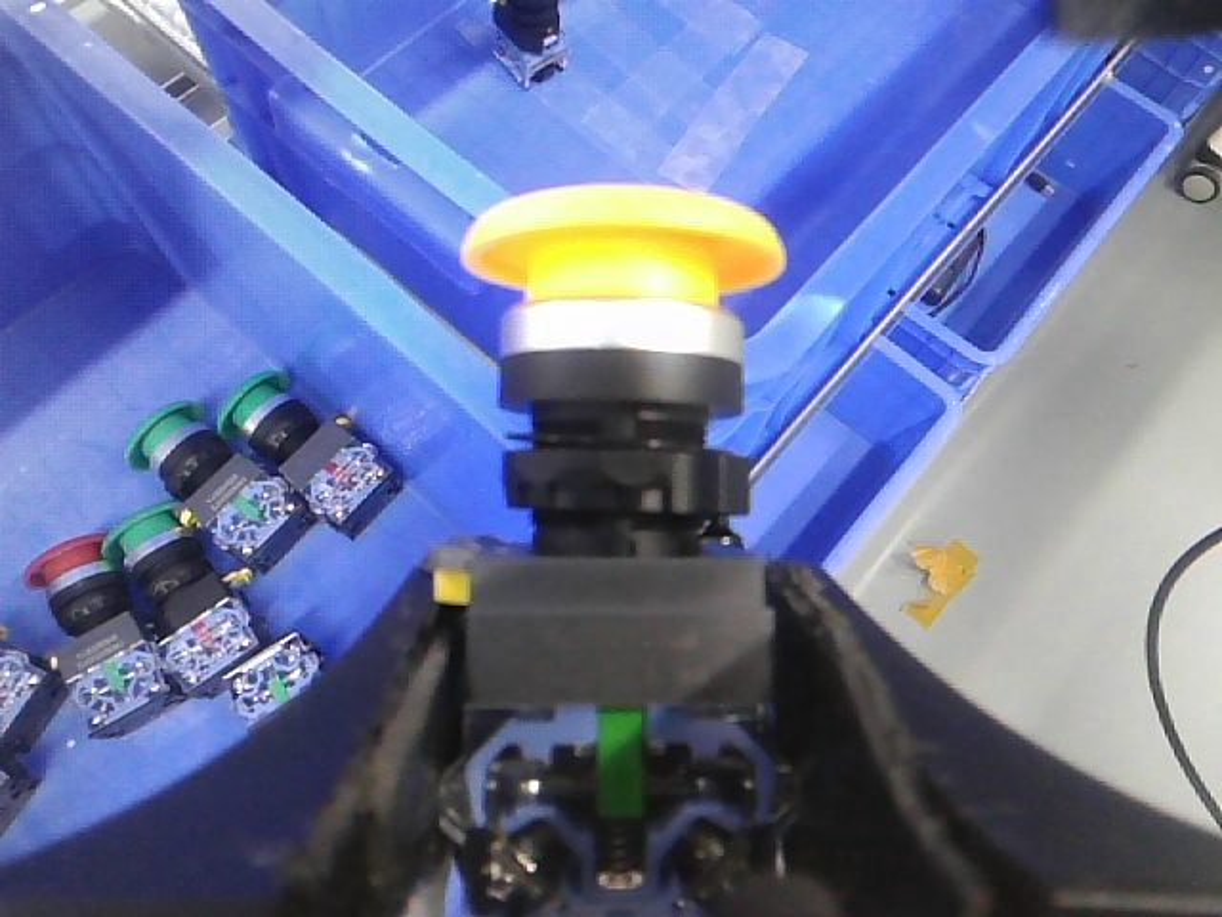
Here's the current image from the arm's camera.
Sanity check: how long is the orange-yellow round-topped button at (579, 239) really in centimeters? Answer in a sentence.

A ruler laid along the orange-yellow round-topped button at (579, 239) would read about 3.3 centimetres.

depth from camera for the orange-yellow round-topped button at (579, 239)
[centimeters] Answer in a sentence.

The orange-yellow round-topped button at (579, 239) sits 9.2 centimetres from the camera.

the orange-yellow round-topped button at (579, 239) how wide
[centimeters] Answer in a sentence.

A gripper closing on the orange-yellow round-topped button at (579, 239) needs an opening of about 1.1 centimetres.

